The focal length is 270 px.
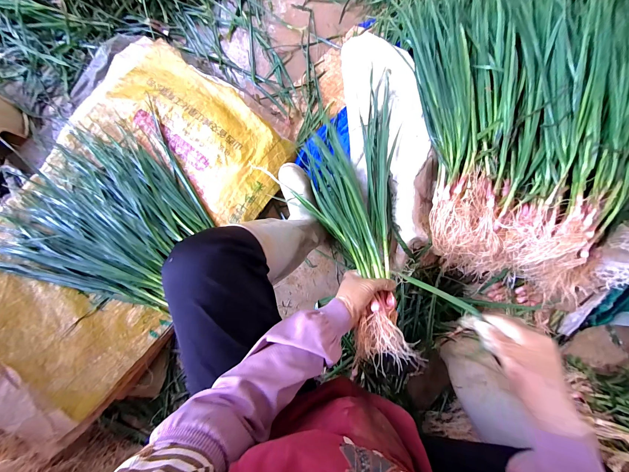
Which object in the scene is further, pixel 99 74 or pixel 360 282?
pixel 99 74

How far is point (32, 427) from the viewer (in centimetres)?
56.3

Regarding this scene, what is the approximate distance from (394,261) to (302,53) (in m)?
0.744

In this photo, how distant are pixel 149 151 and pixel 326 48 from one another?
64.1 centimetres

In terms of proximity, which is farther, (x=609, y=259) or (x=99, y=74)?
(x=99, y=74)

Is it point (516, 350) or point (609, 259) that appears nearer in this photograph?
point (516, 350)

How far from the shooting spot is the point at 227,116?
736 mm

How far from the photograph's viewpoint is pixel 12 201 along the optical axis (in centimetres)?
71.4

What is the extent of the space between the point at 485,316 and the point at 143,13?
124.9 centimetres

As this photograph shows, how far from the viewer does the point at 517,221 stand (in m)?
0.503

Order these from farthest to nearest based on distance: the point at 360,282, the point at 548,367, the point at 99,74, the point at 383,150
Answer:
the point at 99,74 > the point at 383,150 > the point at 360,282 > the point at 548,367

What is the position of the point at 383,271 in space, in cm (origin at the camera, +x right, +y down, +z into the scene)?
(12.4, 6.4, 47.5)

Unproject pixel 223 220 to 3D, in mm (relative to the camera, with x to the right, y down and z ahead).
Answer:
(-248, -42, 720)

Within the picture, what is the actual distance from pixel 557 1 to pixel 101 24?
120.5 cm

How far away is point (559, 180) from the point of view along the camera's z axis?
473mm

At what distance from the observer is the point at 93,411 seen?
2.035 ft

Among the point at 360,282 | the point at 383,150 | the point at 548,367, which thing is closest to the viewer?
the point at 548,367

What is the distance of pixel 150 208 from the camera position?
27.12 inches

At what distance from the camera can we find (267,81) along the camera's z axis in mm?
839

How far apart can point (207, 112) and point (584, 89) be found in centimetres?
81.9

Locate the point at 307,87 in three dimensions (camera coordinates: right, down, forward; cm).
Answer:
(-2.2, -46.6, 83.5)

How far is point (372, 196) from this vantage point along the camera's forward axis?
22.20 inches

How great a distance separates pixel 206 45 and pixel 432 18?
0.682m
